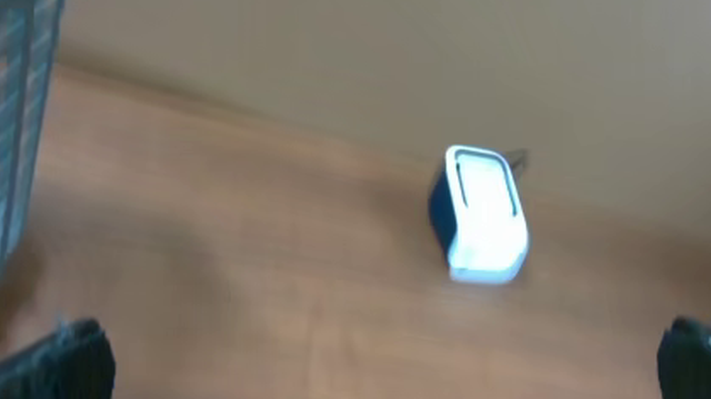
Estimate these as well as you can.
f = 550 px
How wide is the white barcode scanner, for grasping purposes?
The width of the white barcode scanner is 99 millimeters.
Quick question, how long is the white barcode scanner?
The span of the white barcode scanner along its longest direction is 158 millimeters.
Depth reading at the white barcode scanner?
The z-distance from the camera to the white barcode scanner is 591 millimeters.
